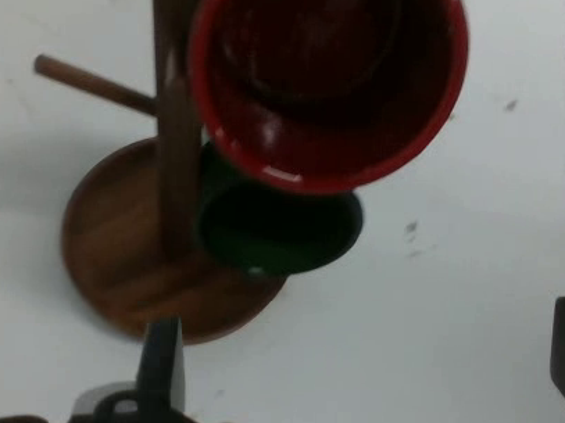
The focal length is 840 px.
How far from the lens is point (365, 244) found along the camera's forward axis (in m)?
0.54

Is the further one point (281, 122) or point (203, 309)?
point (203, 309)

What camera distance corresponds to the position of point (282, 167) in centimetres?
31.7

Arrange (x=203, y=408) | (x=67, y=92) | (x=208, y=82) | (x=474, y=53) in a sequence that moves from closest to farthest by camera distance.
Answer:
(x=208, y=82), (x=203, y=408), (x=67, y=92), (x=474, y=53)

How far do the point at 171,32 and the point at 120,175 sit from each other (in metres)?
0.19

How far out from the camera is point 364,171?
31.5cm

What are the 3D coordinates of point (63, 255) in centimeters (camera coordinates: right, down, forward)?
(-12.8, 2.6, 48.4)

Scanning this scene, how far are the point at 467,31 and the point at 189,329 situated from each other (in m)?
0.25

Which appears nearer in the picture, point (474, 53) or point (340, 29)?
point (340, 29)

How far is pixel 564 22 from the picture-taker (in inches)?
26.09

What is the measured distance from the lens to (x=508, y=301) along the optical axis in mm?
530

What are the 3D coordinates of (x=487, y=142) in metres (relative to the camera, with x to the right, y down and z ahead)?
(0.140, -0.048, 0.591)

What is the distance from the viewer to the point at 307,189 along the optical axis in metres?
0.31

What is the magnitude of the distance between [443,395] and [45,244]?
252mm

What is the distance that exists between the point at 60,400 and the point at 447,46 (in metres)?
0.29

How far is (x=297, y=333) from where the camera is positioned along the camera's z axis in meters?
0.50

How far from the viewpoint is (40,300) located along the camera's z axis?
0.48 m

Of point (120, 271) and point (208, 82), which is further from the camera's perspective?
point (120, 271)

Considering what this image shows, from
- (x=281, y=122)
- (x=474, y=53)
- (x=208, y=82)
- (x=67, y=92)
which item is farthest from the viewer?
(x=474, y=53)

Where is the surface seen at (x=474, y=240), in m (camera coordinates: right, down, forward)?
(0.122, 0.019, 0.549)

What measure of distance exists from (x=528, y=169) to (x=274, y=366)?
230 millimetres

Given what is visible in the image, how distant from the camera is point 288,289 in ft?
1.68

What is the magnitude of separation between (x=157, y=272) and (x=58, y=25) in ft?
0.71
